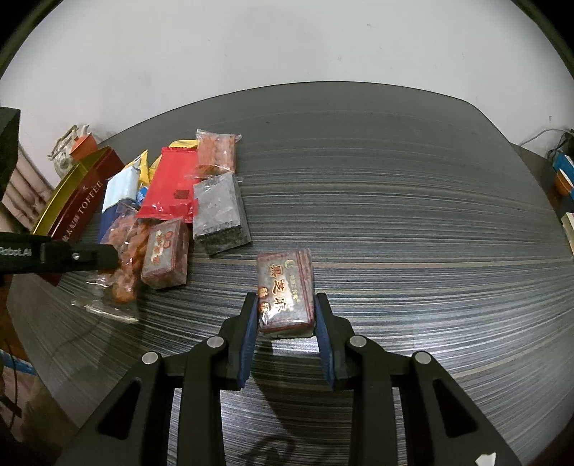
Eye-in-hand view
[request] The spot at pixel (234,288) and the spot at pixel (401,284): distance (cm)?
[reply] approx 11.3 centimetres
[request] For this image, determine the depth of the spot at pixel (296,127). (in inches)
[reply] It's about 9.8 inches away.
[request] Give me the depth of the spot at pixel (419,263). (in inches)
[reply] The camera is 5.2 inches from the spot at pixel (419,263).
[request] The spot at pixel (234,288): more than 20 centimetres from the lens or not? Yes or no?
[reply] No
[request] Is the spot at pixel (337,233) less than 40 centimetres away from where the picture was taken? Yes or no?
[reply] Yes
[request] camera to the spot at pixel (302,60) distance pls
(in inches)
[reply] About 12.3 inches.
